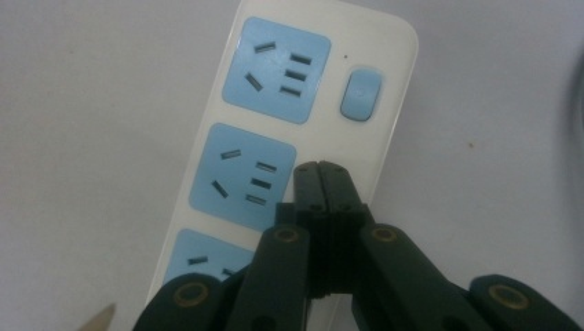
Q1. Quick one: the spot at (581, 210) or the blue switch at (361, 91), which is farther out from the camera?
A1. spot at (581, 210)

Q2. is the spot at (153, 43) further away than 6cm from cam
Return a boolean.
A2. true

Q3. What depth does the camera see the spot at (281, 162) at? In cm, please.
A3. 10.8

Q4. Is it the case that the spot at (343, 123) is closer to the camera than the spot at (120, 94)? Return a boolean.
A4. true

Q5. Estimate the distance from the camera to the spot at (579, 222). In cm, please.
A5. 13.4

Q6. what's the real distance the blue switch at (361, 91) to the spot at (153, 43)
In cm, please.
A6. 10.9

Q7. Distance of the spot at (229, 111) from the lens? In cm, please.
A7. 11.3

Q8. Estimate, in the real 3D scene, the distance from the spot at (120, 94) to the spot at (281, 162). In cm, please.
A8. 9.8

